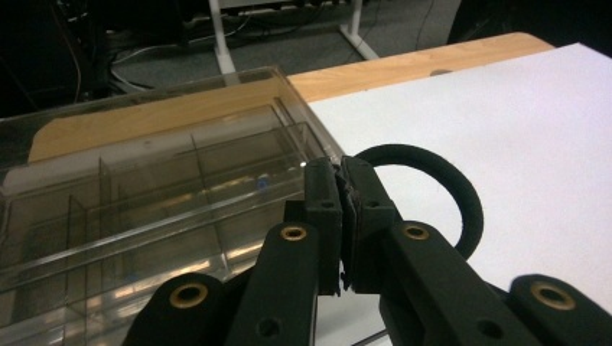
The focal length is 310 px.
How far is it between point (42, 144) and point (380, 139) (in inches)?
11.79

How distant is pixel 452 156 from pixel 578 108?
21.1 centimetres

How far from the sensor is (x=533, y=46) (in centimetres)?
54.9

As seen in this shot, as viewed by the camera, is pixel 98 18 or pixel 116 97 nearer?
pixel 116 97

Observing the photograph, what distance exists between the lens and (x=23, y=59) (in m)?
1.14

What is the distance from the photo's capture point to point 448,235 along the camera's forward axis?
0.887 feet

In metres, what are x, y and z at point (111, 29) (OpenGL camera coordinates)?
(-0.966, 0.716, -1.544)

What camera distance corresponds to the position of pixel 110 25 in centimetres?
152.2

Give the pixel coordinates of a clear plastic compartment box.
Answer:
(145, 195)

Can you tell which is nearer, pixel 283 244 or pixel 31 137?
pixel 283 244

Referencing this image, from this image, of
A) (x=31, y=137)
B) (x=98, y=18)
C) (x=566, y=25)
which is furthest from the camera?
(x=98, y=18)

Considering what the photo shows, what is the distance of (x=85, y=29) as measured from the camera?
1377 millimetres

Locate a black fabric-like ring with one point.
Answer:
(452, 191)

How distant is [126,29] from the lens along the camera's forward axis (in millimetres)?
1535

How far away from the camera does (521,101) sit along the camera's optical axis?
0.41m

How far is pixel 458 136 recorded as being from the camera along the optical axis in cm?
35.8

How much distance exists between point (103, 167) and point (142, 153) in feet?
0.11

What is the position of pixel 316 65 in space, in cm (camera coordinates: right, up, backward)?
(5.6, 57.1, -165.5)

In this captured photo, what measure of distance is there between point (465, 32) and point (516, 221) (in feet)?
4.74
